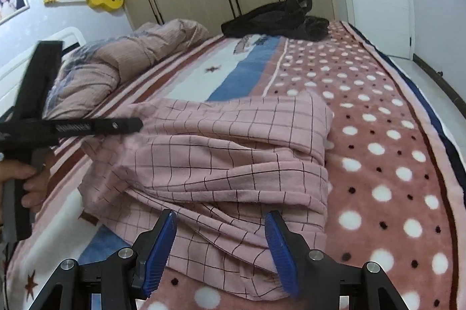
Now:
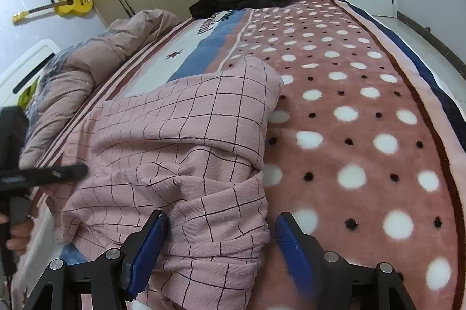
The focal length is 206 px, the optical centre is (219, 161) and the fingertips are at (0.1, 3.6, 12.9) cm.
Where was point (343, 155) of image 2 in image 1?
[375, 178]
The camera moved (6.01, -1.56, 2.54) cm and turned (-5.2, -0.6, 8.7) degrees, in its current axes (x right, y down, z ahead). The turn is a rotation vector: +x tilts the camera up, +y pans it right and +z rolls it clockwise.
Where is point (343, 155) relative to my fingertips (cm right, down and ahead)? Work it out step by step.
Same point in image 1: (375, 178)
Lens distortion: too large to triangulate
Estimated depth ≈ 12.0 cm
Right of the camera ≈ 8.4 cm
Down from the camera ≈ -0.4 cm
From the fingertips = (right, down, depth) − fingertips = (8.4, -0.4, 12.0) − (0.1, 3.6, 12.9) = (8.3, -4.0, -0.9) cm
Between the fingers? no
